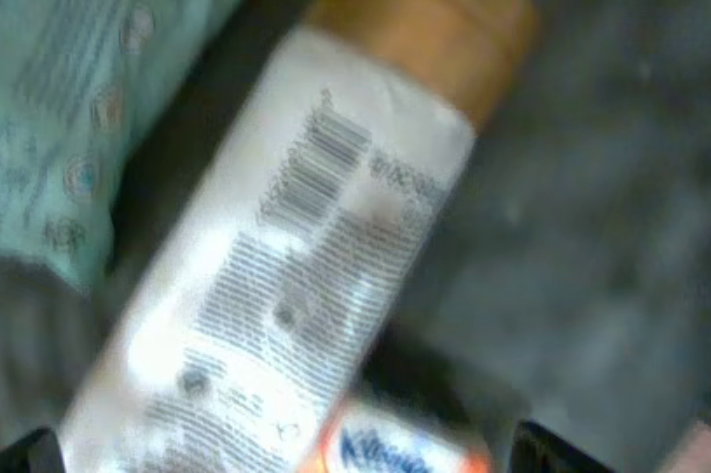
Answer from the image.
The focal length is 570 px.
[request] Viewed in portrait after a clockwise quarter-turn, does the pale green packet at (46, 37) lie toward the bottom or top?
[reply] Top.
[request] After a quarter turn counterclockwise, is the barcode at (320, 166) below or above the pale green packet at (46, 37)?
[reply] Above.
